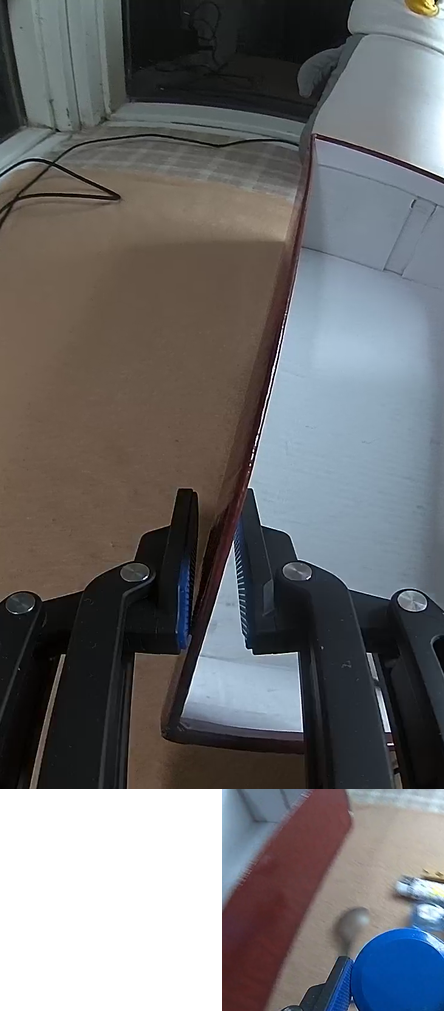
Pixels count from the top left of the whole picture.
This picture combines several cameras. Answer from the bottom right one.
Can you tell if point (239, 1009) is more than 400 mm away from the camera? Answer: No
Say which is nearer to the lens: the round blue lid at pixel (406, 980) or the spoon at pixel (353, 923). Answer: round blue lid
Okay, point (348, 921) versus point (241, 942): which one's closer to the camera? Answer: point (241, 942)
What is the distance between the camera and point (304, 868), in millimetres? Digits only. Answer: 262
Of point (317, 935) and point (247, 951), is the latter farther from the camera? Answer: No
